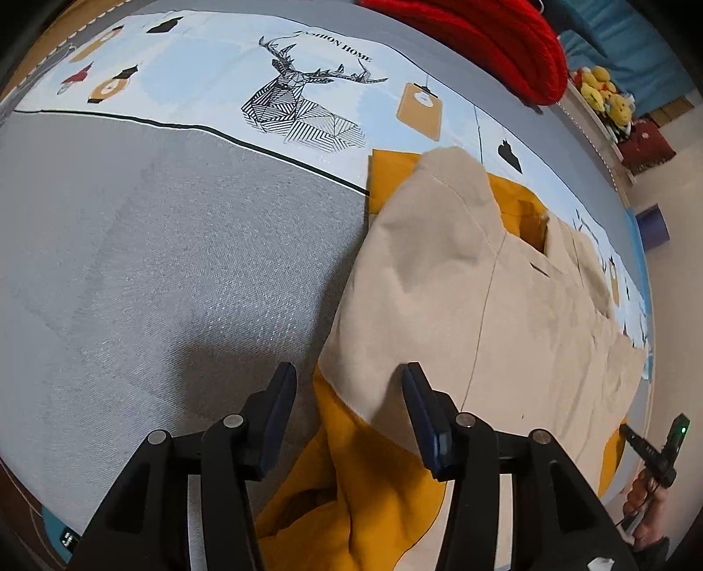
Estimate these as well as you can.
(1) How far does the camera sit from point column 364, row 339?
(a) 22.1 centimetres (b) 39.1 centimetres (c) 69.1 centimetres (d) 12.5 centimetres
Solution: (d)
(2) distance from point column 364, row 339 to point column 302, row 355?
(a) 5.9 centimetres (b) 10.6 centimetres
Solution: (a)
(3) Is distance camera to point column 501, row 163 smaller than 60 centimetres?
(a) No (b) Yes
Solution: (b)
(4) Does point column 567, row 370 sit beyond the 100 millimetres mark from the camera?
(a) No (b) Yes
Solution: (b)
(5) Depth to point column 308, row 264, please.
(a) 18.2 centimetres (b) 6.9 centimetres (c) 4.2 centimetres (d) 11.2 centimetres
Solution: (a)
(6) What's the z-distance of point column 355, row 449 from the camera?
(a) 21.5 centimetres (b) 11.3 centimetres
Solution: (b)
